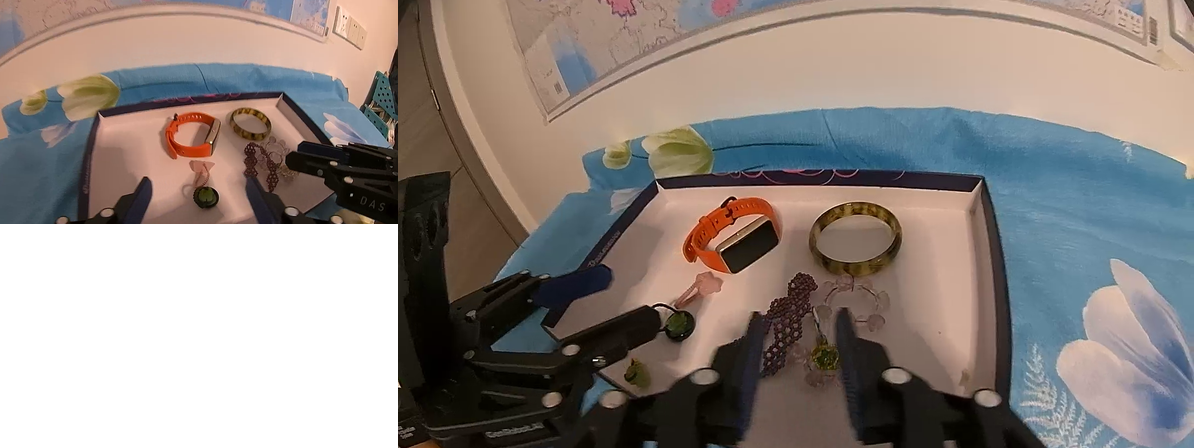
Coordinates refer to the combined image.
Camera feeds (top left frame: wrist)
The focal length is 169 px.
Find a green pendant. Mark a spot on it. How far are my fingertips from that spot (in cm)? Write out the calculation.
Where the fingertips would meet: pixel (198, 178), depth ≈ 13.1 cm
Green pendant: pixel (206, 197), depth ≈ 14.9 cm
Forward = object depth - fingertip depth = 14.9 - 13.1 = 1.8 cm
Right of the fingertips ≈ 0.8 cm
Down from the fingertips ≈ 2.3 cm
Straight-line distance = √(forward² + right² + down²) = √(1.8² + 0.8² + 2.3²) = 3.0 cm
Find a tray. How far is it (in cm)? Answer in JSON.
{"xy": [93, 150], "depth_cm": 16.3}
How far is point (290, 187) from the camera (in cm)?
16.5
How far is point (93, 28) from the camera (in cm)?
19.2
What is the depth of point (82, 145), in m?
0.184
